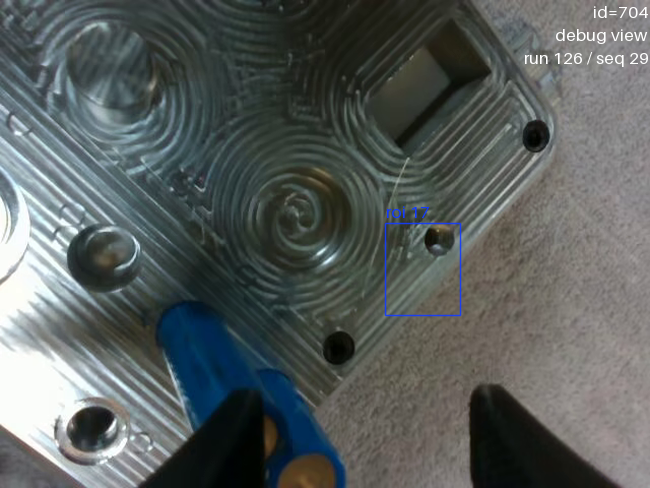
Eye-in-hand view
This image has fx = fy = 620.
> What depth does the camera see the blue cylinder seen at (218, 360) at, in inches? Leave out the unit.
5.9
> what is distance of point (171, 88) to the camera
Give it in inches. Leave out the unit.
6.5
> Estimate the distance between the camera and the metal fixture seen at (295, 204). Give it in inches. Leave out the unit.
7.2
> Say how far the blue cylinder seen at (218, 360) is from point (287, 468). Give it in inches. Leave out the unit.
1.2
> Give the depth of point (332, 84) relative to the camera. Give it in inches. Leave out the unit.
7.1
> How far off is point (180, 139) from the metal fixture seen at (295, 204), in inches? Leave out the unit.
1.5
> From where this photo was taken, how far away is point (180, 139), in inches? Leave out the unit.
6.7
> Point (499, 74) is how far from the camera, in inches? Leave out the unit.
7.8
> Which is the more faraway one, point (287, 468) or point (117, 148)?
point (117, 148)
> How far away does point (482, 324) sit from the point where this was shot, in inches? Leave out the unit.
10.8
